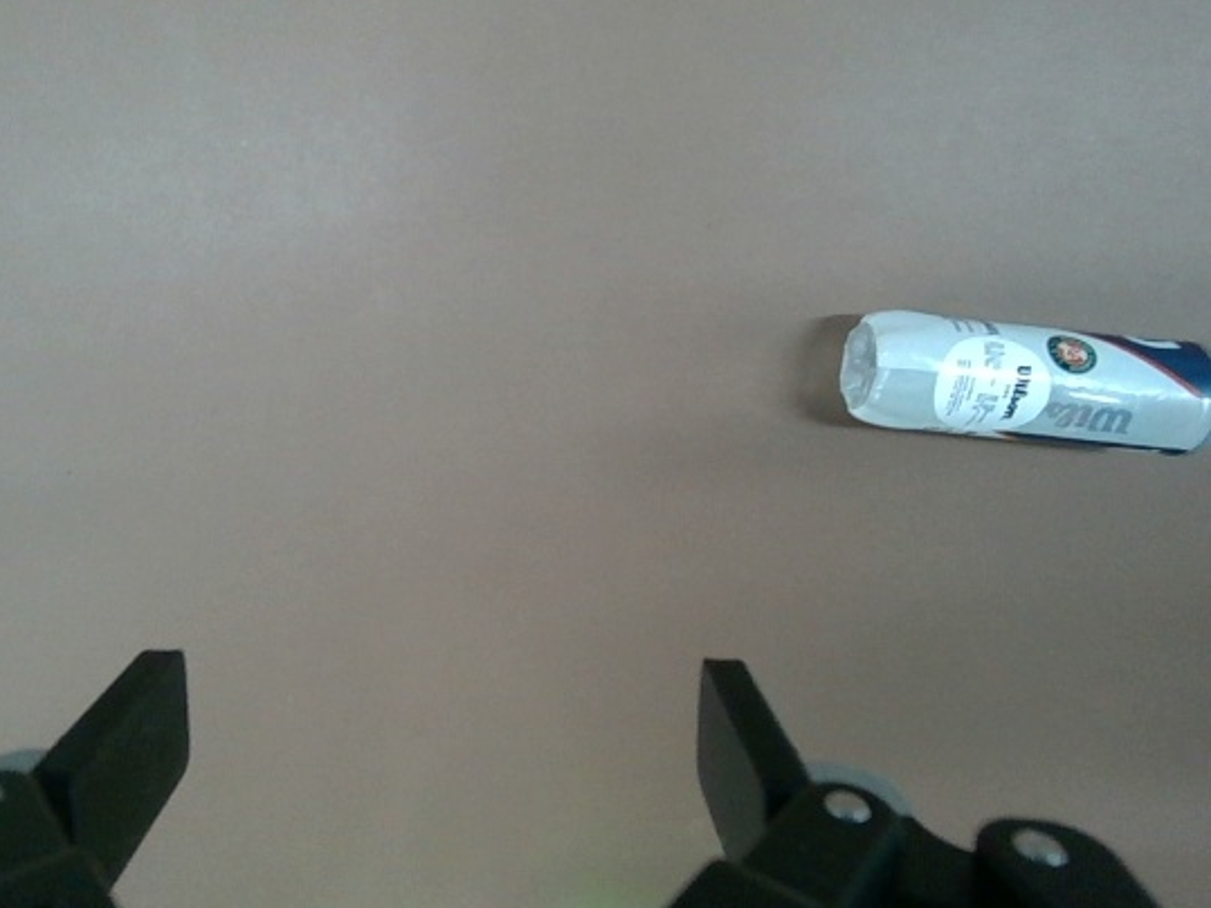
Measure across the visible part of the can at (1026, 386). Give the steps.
Physical size ≈ 7.0 cm
Edge pixels: (1022, 438), (1032, 326)
Size in the image = √((1032 - 1022)² + (438 - 326)²) = 112 px
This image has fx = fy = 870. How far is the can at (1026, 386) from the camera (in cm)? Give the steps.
Depth = focal length · physical size / size in the image = 870 · 7.0 / 112 = 54.4 cm
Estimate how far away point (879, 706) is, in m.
0.643
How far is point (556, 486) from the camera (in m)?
0.624
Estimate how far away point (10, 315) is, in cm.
61.7
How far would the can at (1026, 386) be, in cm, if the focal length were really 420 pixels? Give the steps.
Depth = focal length · physical size / size in the image = 420 · 7.0 / 112 = 26.2 cm
